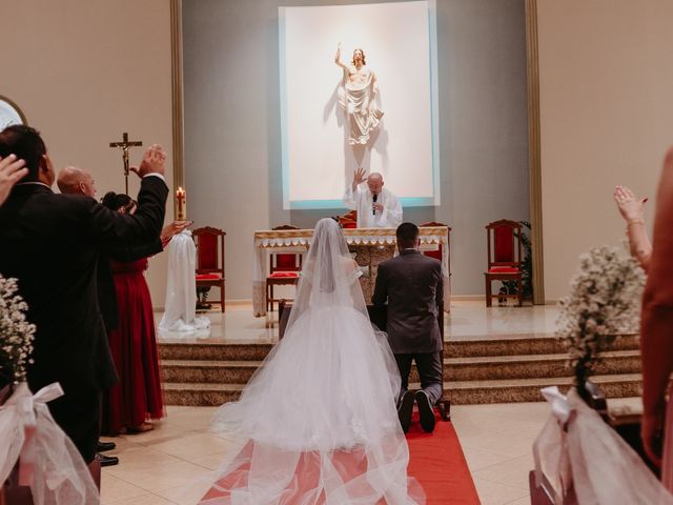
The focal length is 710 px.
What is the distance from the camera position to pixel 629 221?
2562 millimetres

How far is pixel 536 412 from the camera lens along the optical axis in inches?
239

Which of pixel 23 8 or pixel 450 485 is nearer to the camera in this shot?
pixel 450 485

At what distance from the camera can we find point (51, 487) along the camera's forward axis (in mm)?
2141

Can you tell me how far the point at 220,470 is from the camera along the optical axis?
4352 millimetres

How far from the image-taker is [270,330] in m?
8.23

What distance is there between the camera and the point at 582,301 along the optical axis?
1858 mm

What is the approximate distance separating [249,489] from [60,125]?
847 cm

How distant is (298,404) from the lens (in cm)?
491

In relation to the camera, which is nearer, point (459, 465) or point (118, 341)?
point (459, 465)

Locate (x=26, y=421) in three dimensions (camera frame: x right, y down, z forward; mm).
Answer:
(-894, 487, 2064)

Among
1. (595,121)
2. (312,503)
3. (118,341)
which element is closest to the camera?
(312,503)

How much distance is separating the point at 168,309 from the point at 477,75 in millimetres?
6729

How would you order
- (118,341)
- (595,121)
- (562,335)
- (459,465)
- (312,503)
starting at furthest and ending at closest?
1. (595,121)
2. (118,341)
3. (459,465)
4. (312,503)
5. (562,335)

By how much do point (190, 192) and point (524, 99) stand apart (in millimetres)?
5807

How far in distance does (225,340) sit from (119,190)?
4325mm

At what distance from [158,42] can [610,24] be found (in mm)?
6768

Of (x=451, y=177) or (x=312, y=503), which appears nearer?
(x=312, y=503)

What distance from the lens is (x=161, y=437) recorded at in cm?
551

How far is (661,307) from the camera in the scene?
1.43 metres

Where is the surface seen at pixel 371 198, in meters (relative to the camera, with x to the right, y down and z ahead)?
(0.45, -0.69, 9.16)

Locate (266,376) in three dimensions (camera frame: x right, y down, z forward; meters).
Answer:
(-0.52, 0.91, 5.27)

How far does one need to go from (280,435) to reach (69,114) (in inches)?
311
